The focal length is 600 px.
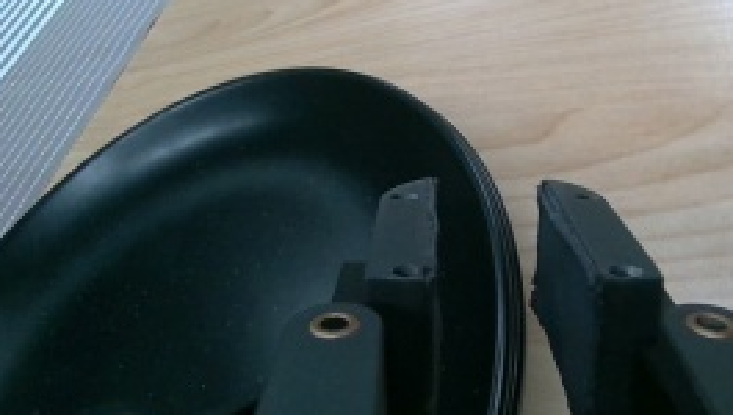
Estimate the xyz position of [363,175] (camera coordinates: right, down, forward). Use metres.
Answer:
(0.000, -0.011, 0.202)

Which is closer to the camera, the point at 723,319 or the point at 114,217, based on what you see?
the point at 723,319

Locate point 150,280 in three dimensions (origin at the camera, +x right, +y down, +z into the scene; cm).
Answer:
(-7.9, 2.7, 23.4)

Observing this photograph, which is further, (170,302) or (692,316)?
(170,302)

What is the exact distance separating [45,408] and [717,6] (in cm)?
27.1

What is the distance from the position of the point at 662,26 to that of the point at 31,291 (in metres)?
0.252

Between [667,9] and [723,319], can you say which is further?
[667,9]

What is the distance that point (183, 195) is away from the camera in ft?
0.797

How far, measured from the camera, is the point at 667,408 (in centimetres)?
6.5

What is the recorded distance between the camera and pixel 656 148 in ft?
0.587

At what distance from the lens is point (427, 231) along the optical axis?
0.287 ft

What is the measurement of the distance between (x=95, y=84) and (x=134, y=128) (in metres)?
0.184

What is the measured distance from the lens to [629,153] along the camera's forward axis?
183 millimetres

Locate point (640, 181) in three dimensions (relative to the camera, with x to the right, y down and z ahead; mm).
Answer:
(84, -8, 176)

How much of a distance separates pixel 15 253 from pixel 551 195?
214 mm

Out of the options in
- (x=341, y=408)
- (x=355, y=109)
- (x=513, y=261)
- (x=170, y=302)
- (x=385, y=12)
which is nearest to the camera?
(x=341, y=408)

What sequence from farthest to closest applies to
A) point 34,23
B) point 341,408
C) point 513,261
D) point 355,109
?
point 34,23 > point 355,109 > point 513,261 > point 341,408

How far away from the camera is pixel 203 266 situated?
0.226m

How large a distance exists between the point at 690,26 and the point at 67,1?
0.495 m

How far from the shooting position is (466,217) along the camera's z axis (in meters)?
0.156

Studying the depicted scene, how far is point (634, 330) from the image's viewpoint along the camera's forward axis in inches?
2.82

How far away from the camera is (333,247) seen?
202 millimetres

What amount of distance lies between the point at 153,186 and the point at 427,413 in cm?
19.3
